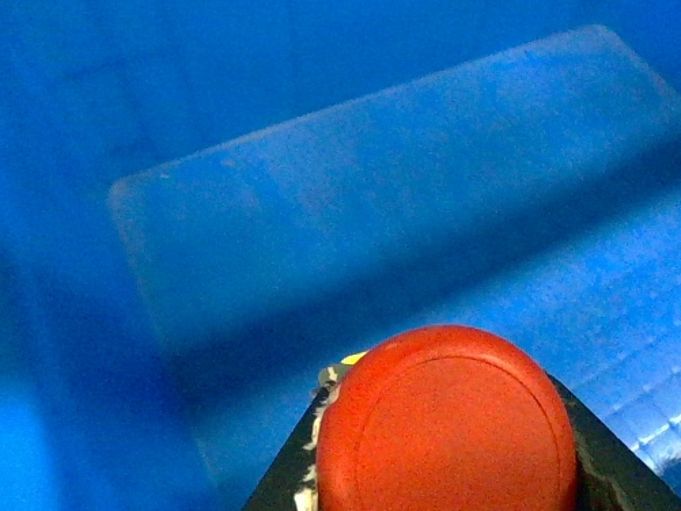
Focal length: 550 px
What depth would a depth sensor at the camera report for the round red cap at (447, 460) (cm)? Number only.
7.2
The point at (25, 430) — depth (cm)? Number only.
11.0
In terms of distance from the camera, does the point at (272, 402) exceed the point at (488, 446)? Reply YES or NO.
YES
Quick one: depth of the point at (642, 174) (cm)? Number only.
35.4
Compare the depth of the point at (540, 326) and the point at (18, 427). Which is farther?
point at (540, 326)
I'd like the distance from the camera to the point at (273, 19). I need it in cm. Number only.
29.1
